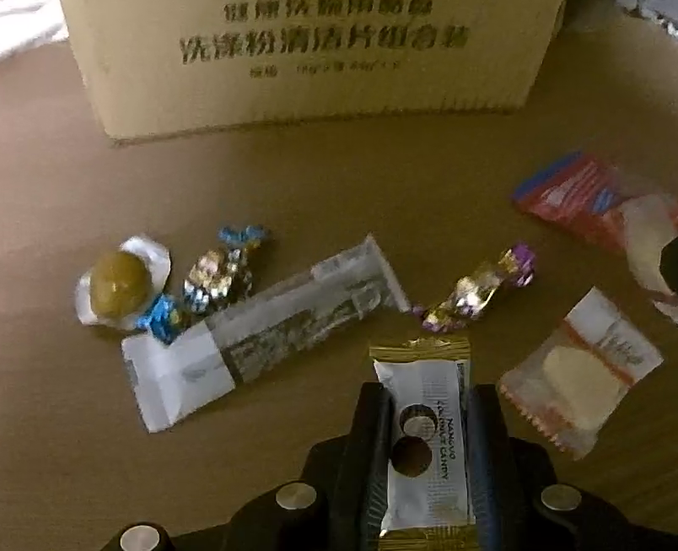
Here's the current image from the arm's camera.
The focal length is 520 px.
How far from the camera would you say the pale wrapped snack at (648, 243) is (millimetres)? The camera is separated from the pale wrapped snack at (648, 243) by 179 millimeters.
Is the point at (394, 529) nearer than 140 millimeters to the camera or not? yes
Give me the depth of the purple-gold foil candy at (476, 289). In millimetres, please. The distance between the lens and the purple-gold foil candy at (476, 289) is 187 millimeters.
Now find how far the red packet at (568, 192) is from the point at (252, 364). In millimetres, please. A string stretched from the point at (252, 364) to the red packet at (568, 192) would measure 154 millimeters.
Quick one: depth of the point at (66, 139) (millimetres)? From where the picture was taken, the point at (66, 139) is about 257 millimeters away.
depth of the gold-ended white candy packet at (425, 454)
In millimetres, please. Looking through the camera, the gold-ended white candy packet at (425, 454) is about 118 millimeters away.
Need depth of the long white bar wrapper at (256, 344) from the camera. In millimetres, please. From the viewpoint of this photo, the long white bar wrapper at (256, 344) is 178 millimeters away.
Checking: how far is the point at (264, 485) from the gold-ended white candy packet at (425, 454) (millimetres)? The actual distance between the point at (264, 485) and the gold-ended white candy packet at (425, 454) is close to 70 millimeters.
